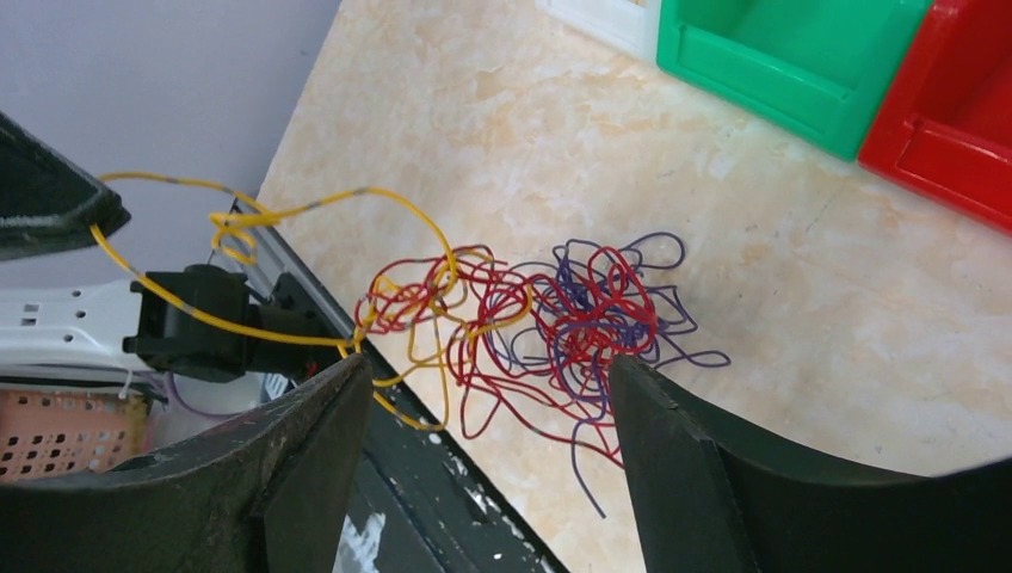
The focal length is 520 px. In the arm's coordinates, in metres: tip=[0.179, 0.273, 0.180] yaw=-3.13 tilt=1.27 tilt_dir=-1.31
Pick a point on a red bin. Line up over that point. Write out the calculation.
Red bin: at (936, 148)
Going straight down, the gripper lands at: (693, 403)
Error right in the picture ≈ 0.119 m
Error up in the picture ≈ 0.084 m
Picture right, in the arm's axes = (cos(yaw), sin(yaw)) = (cos(-3.13), sin(-3.13)) = (-1.000, -0.012)
Picture up, in the arm's axes = (-sin(yaw), cos(yaw)) = (0.012, -1.000)
Move = error right * picture right + error up * picture up = 0.119 * (-1.000, -0.012) + 0.084 * (0.012, -1.000) = (-0.118, -0.085) m
Goal = tip + move = (0.179, 0.273) + (-0.118, -0.085) = (0.061, 0.188) m
Distance to move = sqrt((-0.118)^2 + (-0.085)^2) = 0.145 m
Lined up to begin with (within 0.02 m)? 0.145 >= 0.02, so no
